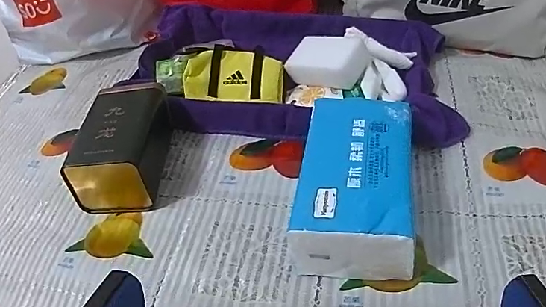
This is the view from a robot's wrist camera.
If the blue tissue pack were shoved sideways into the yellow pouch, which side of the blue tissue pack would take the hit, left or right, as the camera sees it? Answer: Left.
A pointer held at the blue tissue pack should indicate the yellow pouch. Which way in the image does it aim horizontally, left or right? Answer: Left.
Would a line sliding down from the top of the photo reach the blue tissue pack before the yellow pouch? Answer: No.
